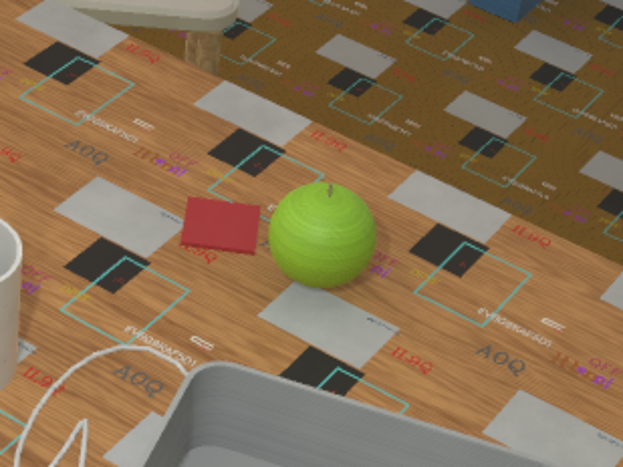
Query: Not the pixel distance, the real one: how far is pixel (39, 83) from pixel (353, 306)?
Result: around 0.3 meters
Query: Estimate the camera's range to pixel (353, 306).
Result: around 1.4 meters
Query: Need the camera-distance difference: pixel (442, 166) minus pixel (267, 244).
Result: around 1.5 meters
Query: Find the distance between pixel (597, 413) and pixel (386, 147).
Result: around 1.7 meters
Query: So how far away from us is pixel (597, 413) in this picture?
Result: around 1.3 meters
